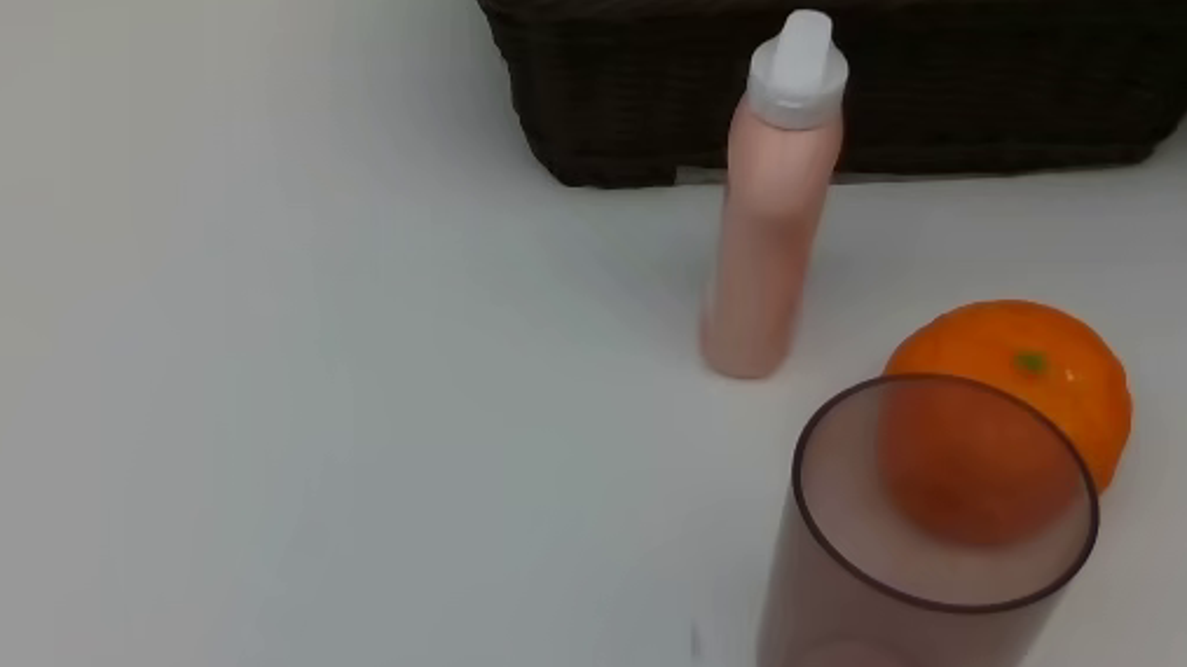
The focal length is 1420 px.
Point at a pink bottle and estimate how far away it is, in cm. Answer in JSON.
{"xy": [776, 214], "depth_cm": 42.9}
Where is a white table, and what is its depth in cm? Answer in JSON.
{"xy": [221, 490], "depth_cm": 45.9}
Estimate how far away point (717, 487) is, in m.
0.461
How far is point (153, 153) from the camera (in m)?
0.550
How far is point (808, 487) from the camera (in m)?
0.347
